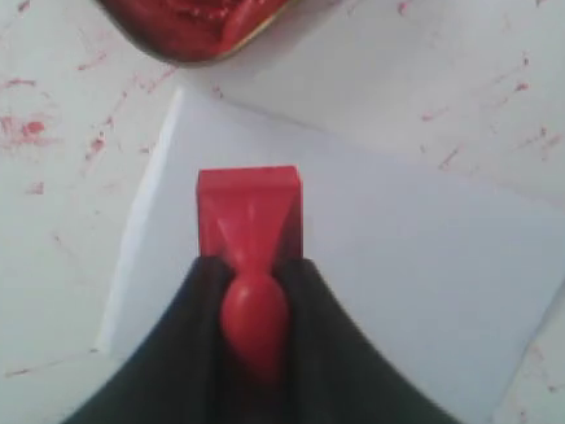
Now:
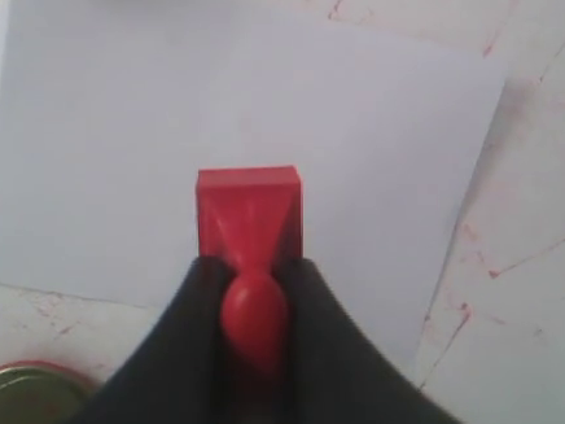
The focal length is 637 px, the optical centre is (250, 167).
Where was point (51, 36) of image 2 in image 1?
[200, 164]
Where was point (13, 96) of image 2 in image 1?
[162, 209]
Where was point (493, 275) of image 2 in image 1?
[551, 390]
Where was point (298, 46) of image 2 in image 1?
[411, 188]
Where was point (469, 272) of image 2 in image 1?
[533, 386]
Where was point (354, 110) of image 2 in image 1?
[452, 246]
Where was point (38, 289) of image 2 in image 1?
hidden
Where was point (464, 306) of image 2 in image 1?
[523, 413]
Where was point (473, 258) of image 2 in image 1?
[538, 375]
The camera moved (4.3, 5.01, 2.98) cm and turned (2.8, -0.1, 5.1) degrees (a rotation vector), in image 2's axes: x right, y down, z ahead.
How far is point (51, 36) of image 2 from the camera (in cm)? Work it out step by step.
In image 1: (200, 164)
Lens distortion: small
Corrected for the turn = (200, 164) rotated by (-2.8, 0.1, -5.1) degrees = (202, 200)
Disparity in y = 200 − 36 = 164 px
Pixels from centre = 200 − 167 = 33 px
Depth = (focal length × move down − pixels from centre × move ahead) / disparity = (637 × 5.01 − 33 × 2.98) / 164 = (3191.37 − 98.34) / 164 = 3093.03 / 164 = 18.9 cm
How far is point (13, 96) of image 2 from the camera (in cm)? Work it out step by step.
In image 1: (162, 209)
Lens distortion: small
Corrected for the turn = (162, 209) rotated by (-2.8, 0.1, -5.1) degrees = (168, 248)
Disparity in x = 168 − 13 = 155 px
Pixels from centre = 168 − 250 = -82 px
Depth = (focal length × move right − pixels from centre × move ahead) / disparity = (637 × 4.3 − (-82) × 2.98) / 155 = (2739.1 − (-244.36)) / 155 = 2983.46 / 155 = 19.2 cm
